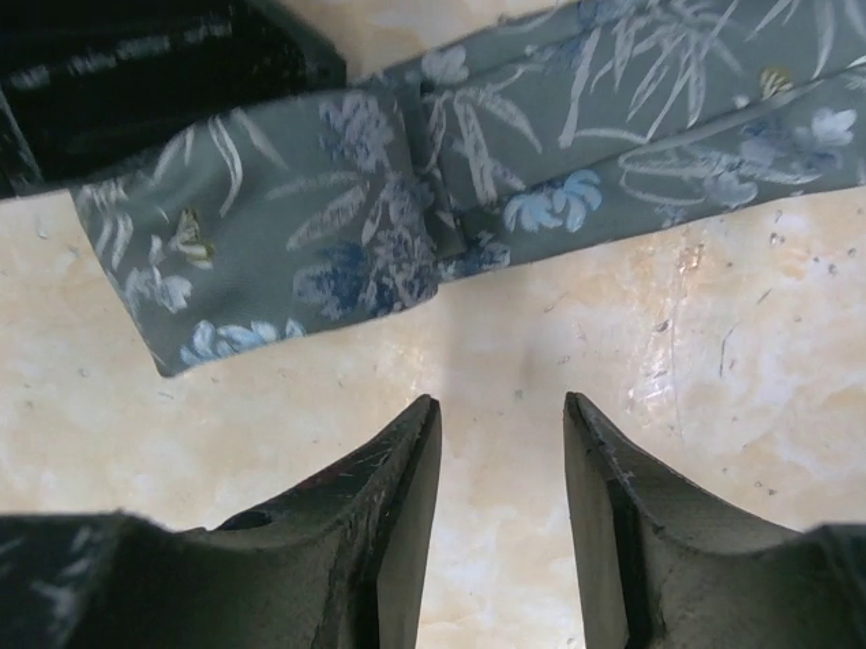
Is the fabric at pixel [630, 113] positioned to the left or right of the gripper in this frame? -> Right
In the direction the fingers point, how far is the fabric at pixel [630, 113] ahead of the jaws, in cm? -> About 6.7 cm
